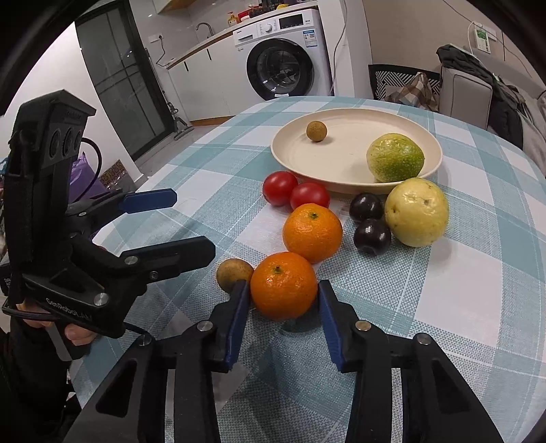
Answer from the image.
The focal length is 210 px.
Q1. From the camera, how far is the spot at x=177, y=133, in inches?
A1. 76.7

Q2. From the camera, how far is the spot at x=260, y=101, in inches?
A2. 53.3

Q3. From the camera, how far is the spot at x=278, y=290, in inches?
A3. 4.2

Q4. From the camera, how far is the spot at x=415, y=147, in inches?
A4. 5.4

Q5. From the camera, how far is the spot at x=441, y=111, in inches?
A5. 32.4

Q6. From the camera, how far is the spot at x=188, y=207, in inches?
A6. 9.0

